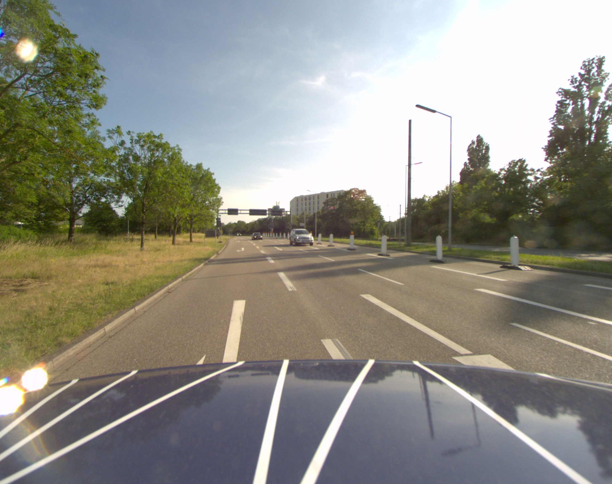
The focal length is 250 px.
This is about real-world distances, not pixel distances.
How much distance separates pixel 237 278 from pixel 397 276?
5.76 metres

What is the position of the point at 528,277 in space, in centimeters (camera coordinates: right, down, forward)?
(753, 120, 931)

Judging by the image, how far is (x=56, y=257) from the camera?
1202 centimetres

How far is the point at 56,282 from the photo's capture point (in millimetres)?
7871

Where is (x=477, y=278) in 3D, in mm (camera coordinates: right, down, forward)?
(5753, 1236, 9131)

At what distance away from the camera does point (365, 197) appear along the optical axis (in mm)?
67659

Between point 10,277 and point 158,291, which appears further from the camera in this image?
point 10,277

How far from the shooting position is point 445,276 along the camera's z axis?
9408mm

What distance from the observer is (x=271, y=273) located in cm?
1004

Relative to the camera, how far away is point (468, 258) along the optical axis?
14047 mm

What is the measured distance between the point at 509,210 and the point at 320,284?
42303mm

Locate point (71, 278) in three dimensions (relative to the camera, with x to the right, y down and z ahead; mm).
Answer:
(-8327, 1300, 8324)

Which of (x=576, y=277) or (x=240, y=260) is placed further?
(x=240, y=260)

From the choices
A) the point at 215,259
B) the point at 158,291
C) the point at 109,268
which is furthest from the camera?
the point at 215,259

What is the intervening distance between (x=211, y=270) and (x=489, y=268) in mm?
12038

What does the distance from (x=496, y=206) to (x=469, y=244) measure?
7.12 meters

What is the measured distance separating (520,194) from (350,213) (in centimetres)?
3118

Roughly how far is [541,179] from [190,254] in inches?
1730

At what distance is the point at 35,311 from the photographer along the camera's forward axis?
16.2 feet

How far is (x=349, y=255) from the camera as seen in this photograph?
17.3m

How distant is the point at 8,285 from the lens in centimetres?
750

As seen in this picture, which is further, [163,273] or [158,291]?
[163,273]

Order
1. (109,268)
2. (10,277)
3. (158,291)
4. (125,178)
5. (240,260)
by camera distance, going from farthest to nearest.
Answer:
(125,178) → (240,260) → (109,268) → (10,277) → (158,291)
